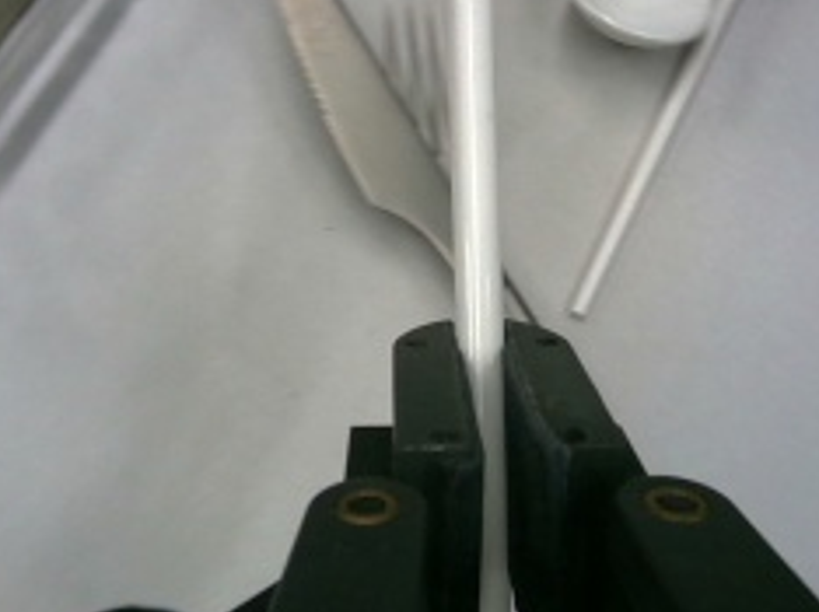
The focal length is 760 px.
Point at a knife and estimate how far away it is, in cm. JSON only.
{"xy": [393, 166], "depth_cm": 19.0}
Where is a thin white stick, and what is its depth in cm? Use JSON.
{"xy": [698, 57], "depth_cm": 22.4}
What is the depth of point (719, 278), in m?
0.20
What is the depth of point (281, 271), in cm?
19.7
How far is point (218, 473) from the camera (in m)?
0.18
